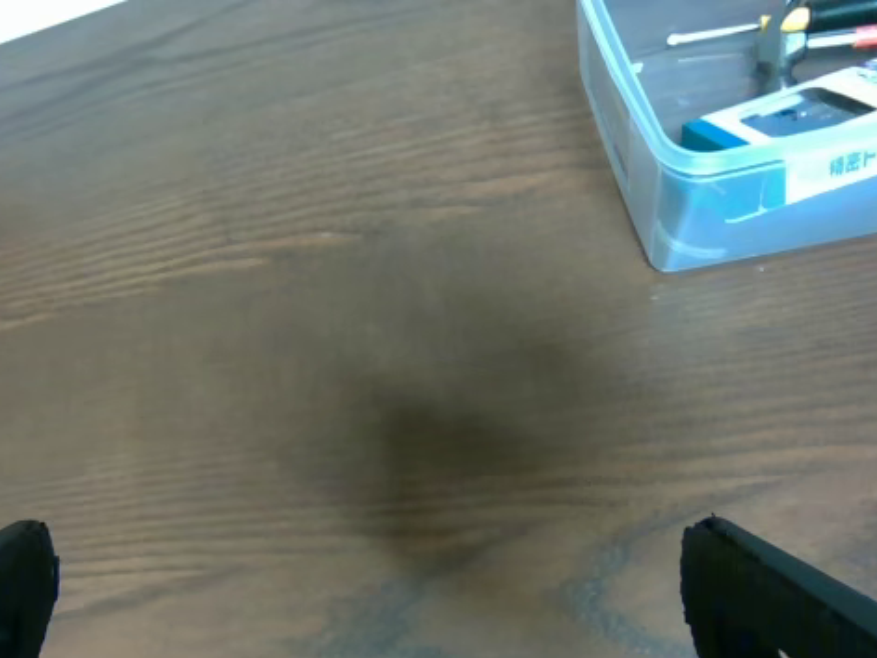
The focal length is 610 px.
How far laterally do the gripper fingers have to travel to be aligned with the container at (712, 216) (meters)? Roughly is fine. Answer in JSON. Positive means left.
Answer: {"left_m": -0.14}
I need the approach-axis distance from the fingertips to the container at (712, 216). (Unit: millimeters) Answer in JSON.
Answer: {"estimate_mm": 184}
